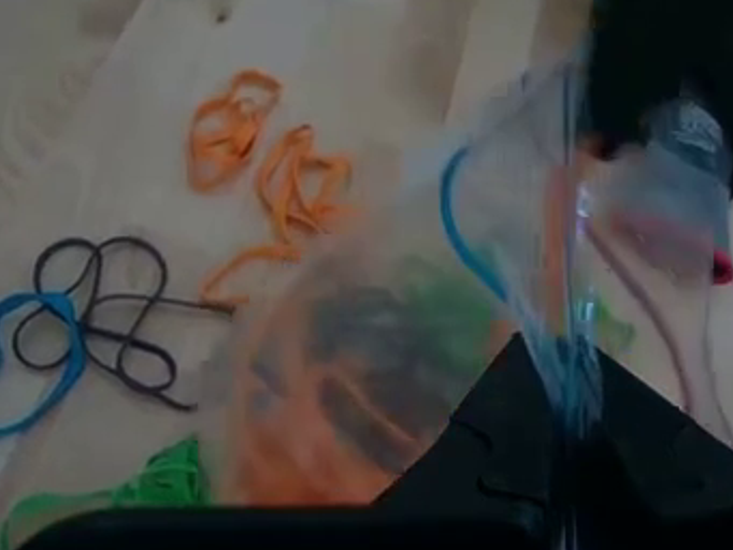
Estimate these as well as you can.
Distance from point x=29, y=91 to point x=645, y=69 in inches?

around 11.9 inches

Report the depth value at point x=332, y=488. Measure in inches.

around 11.5 inches

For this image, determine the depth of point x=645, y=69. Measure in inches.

around 5.1 inches

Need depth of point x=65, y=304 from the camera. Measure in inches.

around 12.2 inches

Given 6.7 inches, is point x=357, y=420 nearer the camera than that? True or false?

false

